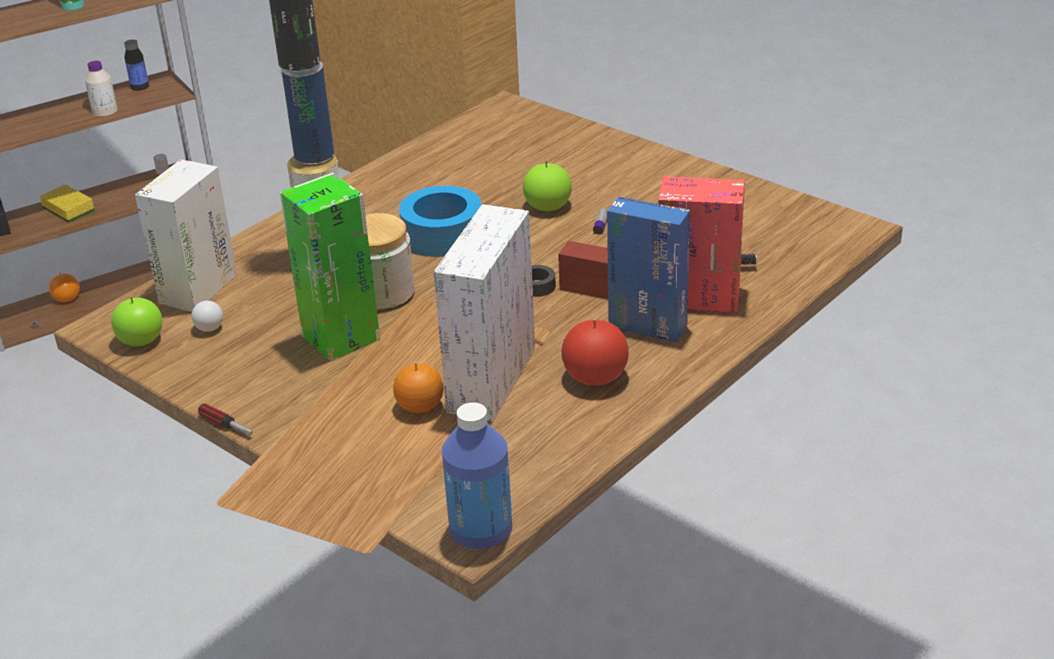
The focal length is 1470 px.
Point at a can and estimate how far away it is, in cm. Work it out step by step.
Position in the image: (309, 116)
Edge pixels: (288, 117), (328, 112)
Apparent size = √((328 - 288)² + (117 - 112)²) = 40 px
Actual size ≈ 5.3 cm
Distance from the camera = focal length × actual size / apparent size = 1470 × 5.3 / 40 = 194.8 cm
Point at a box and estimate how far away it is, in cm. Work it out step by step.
Position in the image: (331, 264)
Edge pixels: (318, 178), (346, 353)
Apparent size = √((346 - 318)² + (353 - 178)²) = 177 px
Actual size ≈ 22.4 cm
Distance from the camera = focal length × actual size / apparent size = 1470 × 22.4 / 177 = 186.0 cm
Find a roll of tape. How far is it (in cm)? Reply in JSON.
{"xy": [437, 217], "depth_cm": 210.5}
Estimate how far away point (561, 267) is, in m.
1.931
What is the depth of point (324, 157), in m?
1.929
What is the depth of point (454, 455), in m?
1.493
